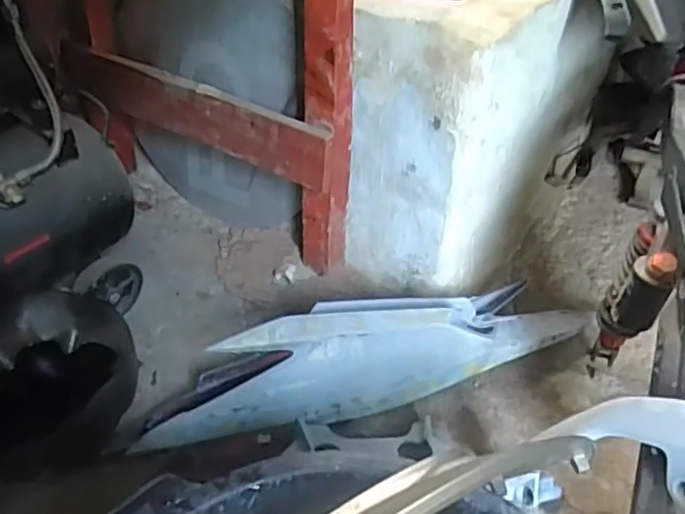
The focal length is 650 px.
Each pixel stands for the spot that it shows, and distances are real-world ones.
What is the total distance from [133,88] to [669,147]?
31.11 inches

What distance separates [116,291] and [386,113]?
48.3 centimetres

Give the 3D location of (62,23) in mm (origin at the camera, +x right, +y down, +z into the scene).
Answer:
(-480, -401, 1105)

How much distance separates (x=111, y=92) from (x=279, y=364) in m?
0.588

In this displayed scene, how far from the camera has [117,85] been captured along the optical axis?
1.075 m

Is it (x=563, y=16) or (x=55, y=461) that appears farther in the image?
(x=563, y=16)

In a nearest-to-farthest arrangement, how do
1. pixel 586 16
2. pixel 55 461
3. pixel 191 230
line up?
pixel 55 461 < pixel 586 16 < pixel 191 230

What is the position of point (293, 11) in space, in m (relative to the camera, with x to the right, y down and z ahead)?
(-0.068, -0.346, 0.910)

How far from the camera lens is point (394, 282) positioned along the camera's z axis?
1033mm

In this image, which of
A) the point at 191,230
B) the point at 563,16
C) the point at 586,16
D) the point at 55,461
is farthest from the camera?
the point at 191,230

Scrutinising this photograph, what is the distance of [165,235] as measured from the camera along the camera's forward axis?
1.155m

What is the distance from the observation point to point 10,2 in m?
0.728

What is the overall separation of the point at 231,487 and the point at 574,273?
2.568 feet

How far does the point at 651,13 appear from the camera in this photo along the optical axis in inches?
31.86

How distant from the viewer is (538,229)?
3.945 ft

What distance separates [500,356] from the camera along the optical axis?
0.925 meters

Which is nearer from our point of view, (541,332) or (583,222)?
(541,332)

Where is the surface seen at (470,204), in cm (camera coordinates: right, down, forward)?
(18.5, -7.6, 93.1)

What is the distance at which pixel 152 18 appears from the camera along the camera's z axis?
3.425 ft

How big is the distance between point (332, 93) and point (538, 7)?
0.285 metres

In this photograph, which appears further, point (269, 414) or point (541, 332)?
point (541, 332)

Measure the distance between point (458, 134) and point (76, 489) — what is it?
0.650 meters

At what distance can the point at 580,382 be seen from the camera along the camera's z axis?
965mm
